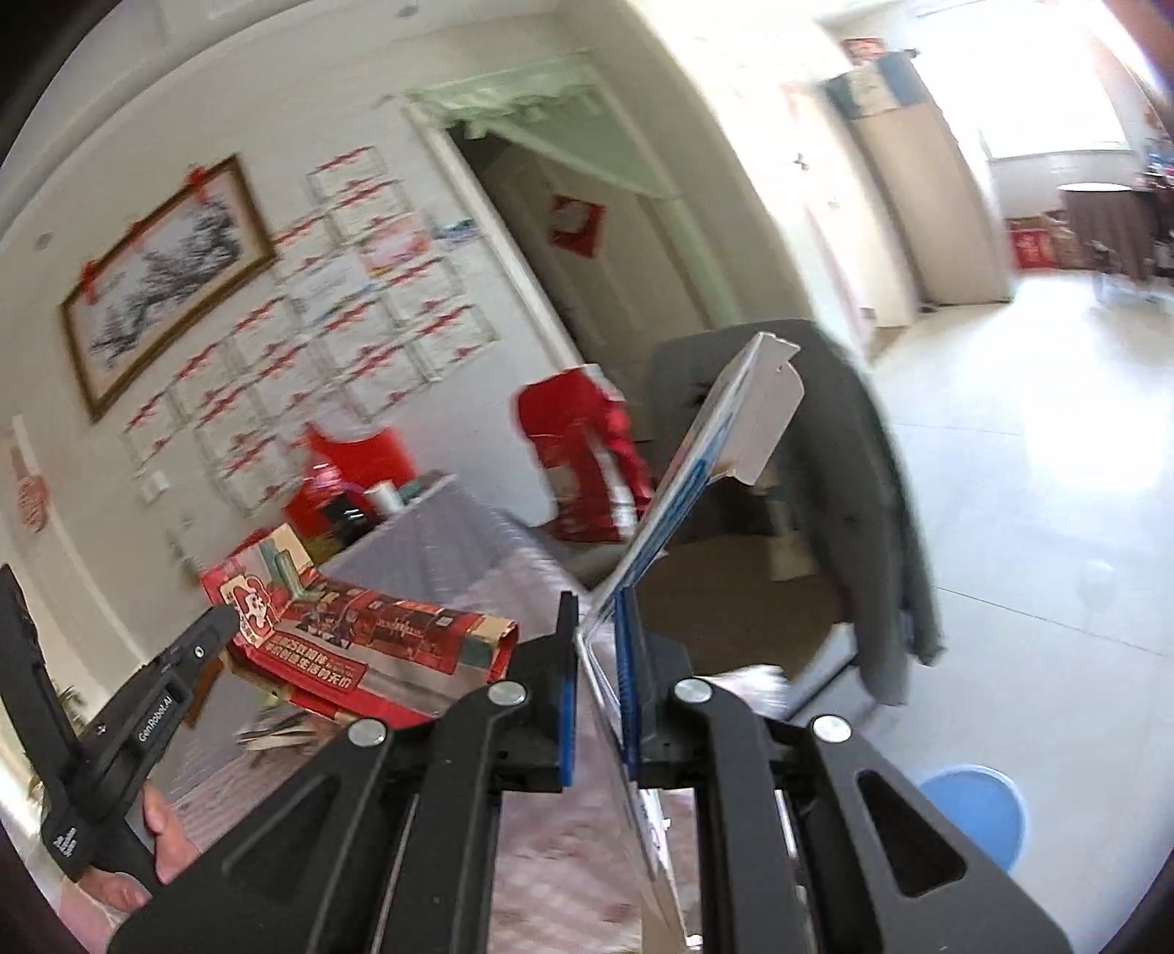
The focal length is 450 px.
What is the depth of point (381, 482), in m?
1.218
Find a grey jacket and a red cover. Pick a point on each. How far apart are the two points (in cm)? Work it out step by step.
Grey jacket: at (845, 494), depth ~ 51.7 cm
Red cover: at (572, 415), depth ~ 111.8 cm
Offset across the image ~ 42.0 cm
Depth offset = 111.8 - 51.7 = 60.1 cm
Total distance = sqrt(offset across the image**2 + depth offset**2) = sqrt(42.0**2 + 60.1**2) = 73.3 cm
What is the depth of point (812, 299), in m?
1.676
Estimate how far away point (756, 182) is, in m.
1.481
